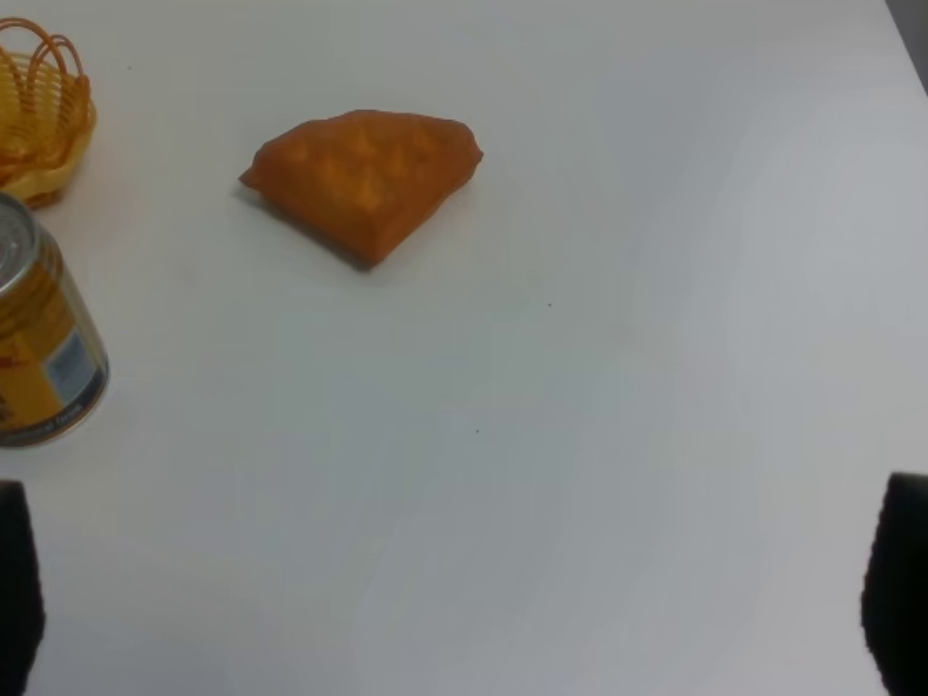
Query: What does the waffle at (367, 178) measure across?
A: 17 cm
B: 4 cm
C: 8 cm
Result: C
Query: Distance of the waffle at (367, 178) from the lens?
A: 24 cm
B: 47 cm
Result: B
